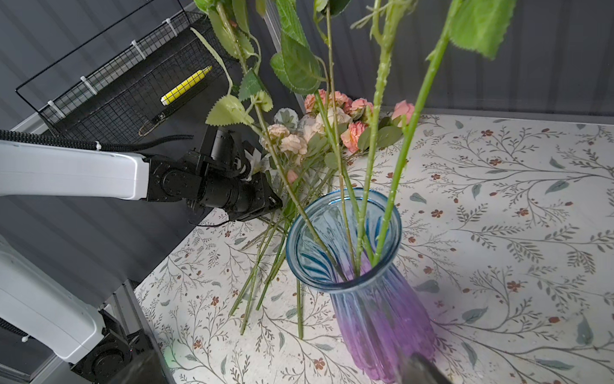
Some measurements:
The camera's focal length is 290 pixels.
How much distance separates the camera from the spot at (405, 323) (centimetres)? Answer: 29.3
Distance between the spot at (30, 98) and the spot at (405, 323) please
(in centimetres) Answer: 72.0
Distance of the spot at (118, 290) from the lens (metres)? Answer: 0.686
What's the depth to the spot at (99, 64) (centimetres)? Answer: 57.1
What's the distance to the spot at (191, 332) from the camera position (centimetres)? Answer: 50.9
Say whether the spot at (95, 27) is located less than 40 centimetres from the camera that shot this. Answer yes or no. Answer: no
